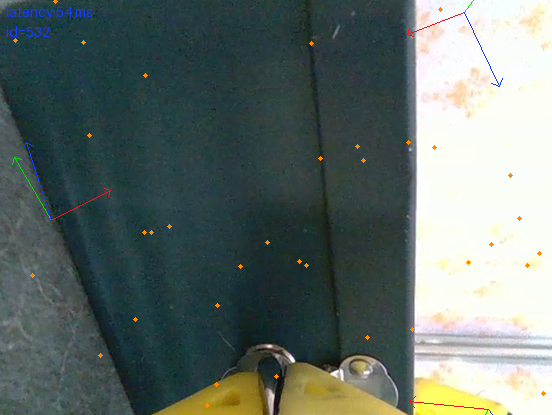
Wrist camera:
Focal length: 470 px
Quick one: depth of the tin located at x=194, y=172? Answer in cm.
8.9 centimeters
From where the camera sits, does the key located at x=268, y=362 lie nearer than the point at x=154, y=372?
yes
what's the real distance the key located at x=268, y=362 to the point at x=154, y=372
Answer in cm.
4.1 centimeters
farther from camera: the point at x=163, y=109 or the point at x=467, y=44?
the point at x=467, y=44
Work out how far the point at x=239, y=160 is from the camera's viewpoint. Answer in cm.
8.6 centimeters
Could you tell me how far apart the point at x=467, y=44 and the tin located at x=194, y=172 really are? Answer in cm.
45.5 centimeters
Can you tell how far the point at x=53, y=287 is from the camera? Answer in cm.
9.9 centimeters
